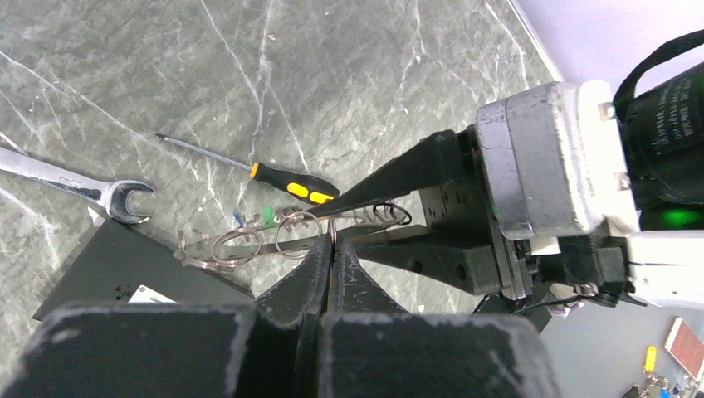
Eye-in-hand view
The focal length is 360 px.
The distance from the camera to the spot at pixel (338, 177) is 43.5 centimetres.
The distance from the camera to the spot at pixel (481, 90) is 52.1 centimetres.
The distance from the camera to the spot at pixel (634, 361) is 66.3 centimetres.
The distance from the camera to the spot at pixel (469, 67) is 51.3 centimetres.
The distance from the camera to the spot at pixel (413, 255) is 18.5 centimetres.
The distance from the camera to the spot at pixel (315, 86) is 42.4 centimetres.
